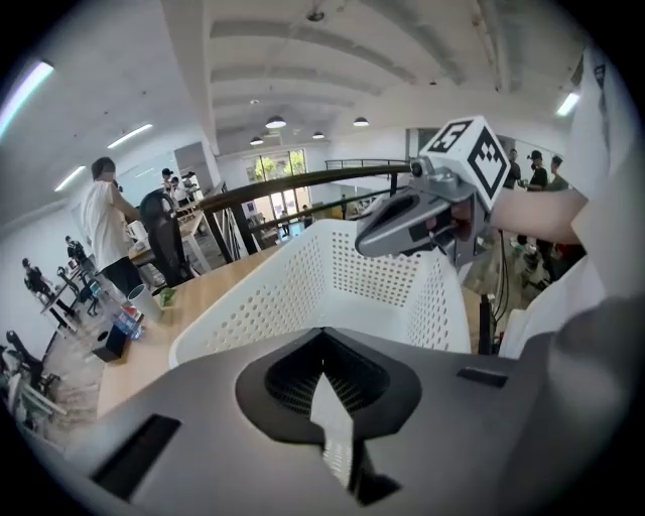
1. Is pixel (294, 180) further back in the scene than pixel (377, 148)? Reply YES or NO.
NO
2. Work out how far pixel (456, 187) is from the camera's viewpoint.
Looks like 104 mm.
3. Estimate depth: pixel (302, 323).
It's roughly 331 mm from the lens.
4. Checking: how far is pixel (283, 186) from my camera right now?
It's roughly 816 mm from the lens.
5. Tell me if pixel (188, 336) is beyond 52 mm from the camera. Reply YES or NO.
YES
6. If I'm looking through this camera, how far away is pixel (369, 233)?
About 161 mm.
